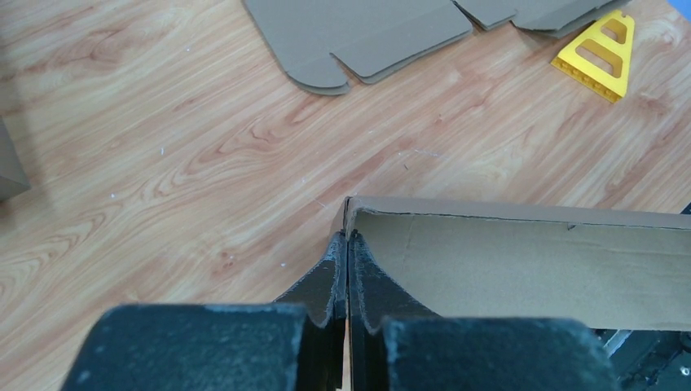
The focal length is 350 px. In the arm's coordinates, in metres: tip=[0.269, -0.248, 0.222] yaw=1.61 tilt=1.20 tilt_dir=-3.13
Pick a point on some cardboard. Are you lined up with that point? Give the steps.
Cardboard: at (488, 260)
Spot straight below the gripper: (332, 280)
Gap right in the picture ≈ 0.076 m
Gap up in the picture ≈ -0.003 m
Picture right, in the arm's axes = (cos(yaw), sin(yaw)) = (cos(1.61), sin(1.61)) = (-0.039, 0.999)
Picture up, in the arm's axes = (-sin(yaw), cos(yaw)) = (-0.999, -0.039)
Move = gap right * picture right + gap up * picture up = 0.076 * (-0.039, 0.999) + (-0.003) * (-0.999, -0.039) = (0.000, 0.076) m
New position = tip + move = (0.269, -0.248) + (0.000, 0.076) = (0.269, -0.172) m
Distance to move = sqrt(0.000^2 + 0.076^2) = 0.076 m
Lined up (within 0.02 m)? 0.076 >= 0.02, so no
